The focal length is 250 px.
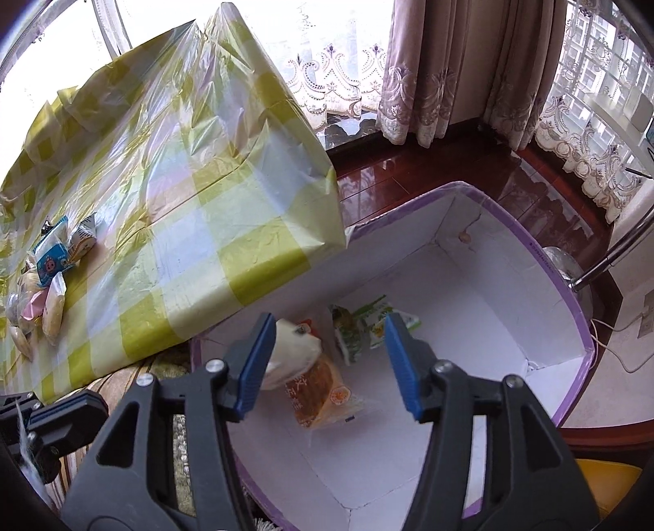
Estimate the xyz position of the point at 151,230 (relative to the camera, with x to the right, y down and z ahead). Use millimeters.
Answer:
(-171, -24, 194)

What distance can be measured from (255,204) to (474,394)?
19.0 cm

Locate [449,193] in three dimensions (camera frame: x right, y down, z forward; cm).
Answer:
(12.0, -6.3, 23.0)

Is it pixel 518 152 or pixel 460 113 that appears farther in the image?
pixel 518 152

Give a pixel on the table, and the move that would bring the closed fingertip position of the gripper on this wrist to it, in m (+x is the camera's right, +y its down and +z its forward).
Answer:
(196, 228), offset (-0.114, -0.059, 0.060)

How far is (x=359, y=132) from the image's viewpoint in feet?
3.472

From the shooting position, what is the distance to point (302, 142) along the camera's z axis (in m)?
0.184

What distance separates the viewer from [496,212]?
0.213 meters

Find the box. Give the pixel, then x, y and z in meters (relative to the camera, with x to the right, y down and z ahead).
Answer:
(543, 261), at (0.209, 0.006, 0.181)

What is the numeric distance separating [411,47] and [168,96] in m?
0.753

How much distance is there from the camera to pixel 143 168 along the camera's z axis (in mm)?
246

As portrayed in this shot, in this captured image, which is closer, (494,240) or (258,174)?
(258,174)

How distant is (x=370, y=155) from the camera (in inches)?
44.98

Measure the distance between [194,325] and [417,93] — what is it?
1.017 m

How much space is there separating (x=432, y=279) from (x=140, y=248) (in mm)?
326

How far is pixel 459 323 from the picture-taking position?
0.878 feet

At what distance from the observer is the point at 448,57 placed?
0.624 metres

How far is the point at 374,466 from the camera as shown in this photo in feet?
0.646

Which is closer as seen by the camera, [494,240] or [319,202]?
[319,202]
